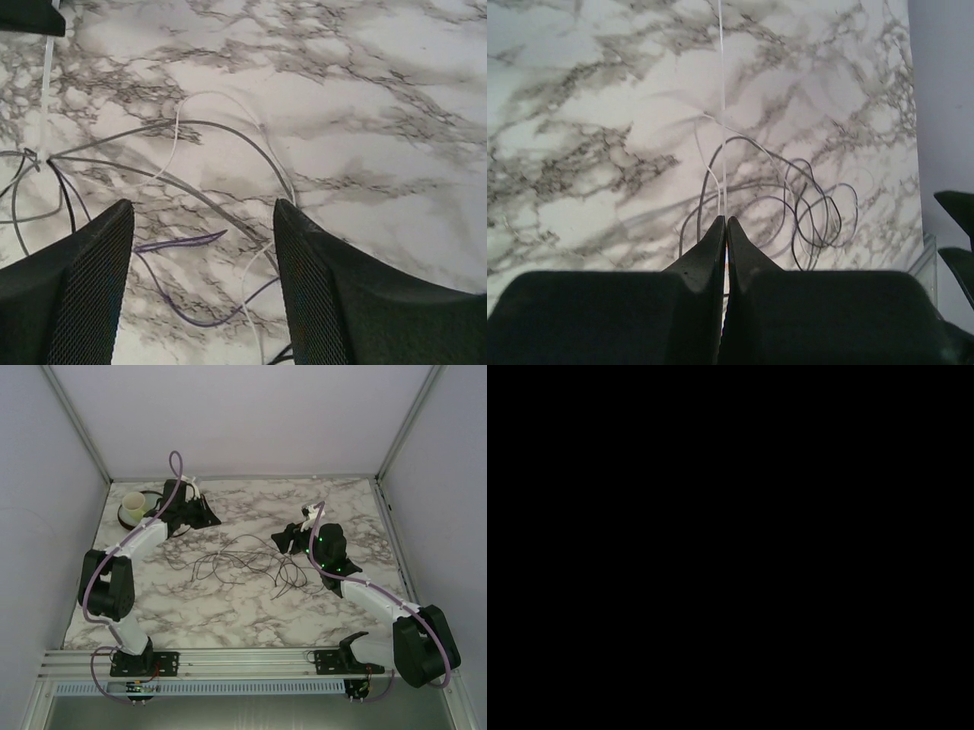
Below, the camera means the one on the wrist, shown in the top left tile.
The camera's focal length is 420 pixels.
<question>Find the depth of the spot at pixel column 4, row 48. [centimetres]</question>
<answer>Roughly 50.6 cm</answer>
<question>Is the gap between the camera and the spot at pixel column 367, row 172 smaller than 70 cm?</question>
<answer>Yes</answer>
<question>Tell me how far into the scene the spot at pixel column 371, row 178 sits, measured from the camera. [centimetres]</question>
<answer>Roughly 32.8 cm</answer>
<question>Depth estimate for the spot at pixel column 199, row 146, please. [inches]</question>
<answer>Roughly 14.8 in</answer>
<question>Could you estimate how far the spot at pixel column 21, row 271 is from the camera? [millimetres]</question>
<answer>Roughly 81 mm</answer>
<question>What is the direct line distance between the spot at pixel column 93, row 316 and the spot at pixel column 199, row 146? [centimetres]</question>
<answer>Roughly 28.4 cm</answer>
